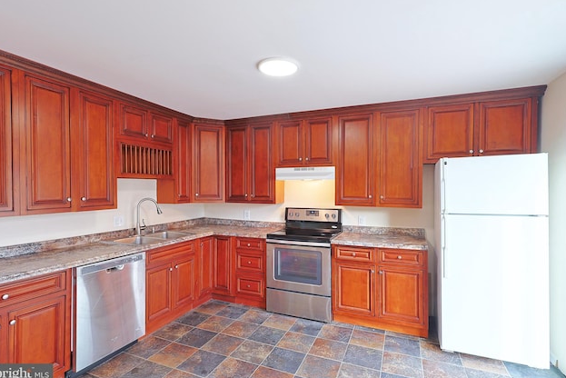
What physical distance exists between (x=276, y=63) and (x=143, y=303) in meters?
2.42

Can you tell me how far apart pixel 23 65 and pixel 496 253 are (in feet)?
12.6

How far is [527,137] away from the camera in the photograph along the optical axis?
267 cm

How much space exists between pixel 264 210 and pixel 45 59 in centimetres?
276

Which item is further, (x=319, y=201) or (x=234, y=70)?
(x=319, y=201)

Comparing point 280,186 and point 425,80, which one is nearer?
point 425,80

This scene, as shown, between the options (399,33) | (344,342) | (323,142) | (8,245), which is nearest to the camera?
(399,33)

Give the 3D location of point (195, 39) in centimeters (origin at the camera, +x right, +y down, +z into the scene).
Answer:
(-53, -91, 176)

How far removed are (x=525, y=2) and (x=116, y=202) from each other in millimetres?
3239

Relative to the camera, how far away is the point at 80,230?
8.98 ft

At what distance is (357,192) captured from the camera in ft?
10.8

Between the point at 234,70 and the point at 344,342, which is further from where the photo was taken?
the point at 344,342

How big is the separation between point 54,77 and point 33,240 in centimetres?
133

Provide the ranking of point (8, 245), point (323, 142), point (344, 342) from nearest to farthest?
point (8, 245), point (344, 342), point (323, 142)

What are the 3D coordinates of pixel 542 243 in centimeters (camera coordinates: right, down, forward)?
(198, 41, 223)

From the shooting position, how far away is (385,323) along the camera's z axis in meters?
2.94

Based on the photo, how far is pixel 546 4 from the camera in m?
1.44

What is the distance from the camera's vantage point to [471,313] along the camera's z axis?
241cm

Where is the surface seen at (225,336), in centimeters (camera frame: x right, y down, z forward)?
(-56, 143, 280)

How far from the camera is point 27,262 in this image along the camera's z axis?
2082mm

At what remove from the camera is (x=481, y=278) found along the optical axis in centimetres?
238

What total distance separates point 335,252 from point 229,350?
1.39m

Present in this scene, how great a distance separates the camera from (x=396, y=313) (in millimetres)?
2871
